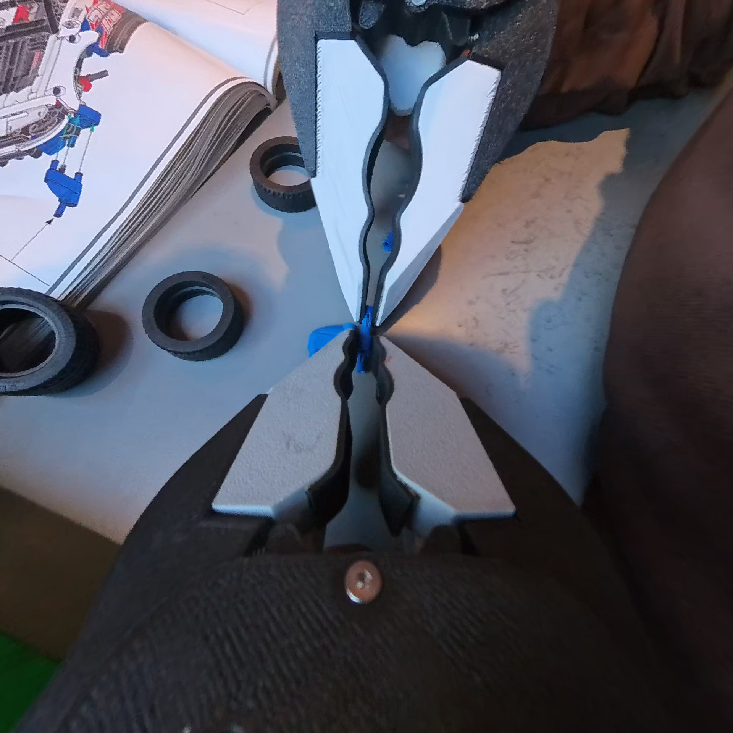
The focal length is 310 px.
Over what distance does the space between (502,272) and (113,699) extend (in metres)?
0.207

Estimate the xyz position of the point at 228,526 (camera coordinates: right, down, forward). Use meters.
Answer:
(-0.027, 0.032, 0.061)

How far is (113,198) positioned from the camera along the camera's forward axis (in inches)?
6.01

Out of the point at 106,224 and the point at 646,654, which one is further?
the point at 106,224

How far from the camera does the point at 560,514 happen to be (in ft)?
0.208

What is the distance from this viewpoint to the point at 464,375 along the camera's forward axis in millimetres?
162

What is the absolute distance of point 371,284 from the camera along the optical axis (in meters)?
0.174

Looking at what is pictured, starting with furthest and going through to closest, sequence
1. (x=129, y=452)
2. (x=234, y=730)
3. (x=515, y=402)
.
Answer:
(x=515, y=402) → (x=129, y=452) → (x=234, y=730)

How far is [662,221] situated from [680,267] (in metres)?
0.035

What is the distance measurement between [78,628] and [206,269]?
16.3cm

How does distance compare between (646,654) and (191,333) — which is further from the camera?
(191,333)

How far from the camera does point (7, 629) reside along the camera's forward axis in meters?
0.117

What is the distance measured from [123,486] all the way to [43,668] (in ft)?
0.205

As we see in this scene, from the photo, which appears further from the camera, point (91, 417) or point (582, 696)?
point (91, 417)

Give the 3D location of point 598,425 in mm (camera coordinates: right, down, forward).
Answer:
(121, 31, 161)

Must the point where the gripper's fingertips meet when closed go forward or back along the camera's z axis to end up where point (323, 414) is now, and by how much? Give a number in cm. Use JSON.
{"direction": "back", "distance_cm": 6.4}

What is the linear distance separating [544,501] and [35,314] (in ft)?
0.684

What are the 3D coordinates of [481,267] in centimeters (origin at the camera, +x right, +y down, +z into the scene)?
(6.8, -5.9, 18.2)

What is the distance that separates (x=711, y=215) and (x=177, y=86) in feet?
0.840

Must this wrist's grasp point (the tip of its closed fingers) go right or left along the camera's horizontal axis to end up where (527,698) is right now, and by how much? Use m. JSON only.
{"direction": "right", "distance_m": 0.021}

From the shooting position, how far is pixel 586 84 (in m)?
0.194

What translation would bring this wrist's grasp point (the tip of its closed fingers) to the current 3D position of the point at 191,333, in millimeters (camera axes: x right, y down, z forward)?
(-88, -2, 3)

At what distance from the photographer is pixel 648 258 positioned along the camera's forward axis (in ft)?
0.483

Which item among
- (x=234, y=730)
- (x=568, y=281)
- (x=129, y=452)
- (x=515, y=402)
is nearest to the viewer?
(x=234, y=730)

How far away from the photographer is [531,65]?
0.340 ft

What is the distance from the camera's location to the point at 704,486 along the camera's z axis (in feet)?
0.353

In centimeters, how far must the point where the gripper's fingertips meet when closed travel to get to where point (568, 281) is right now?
13.0
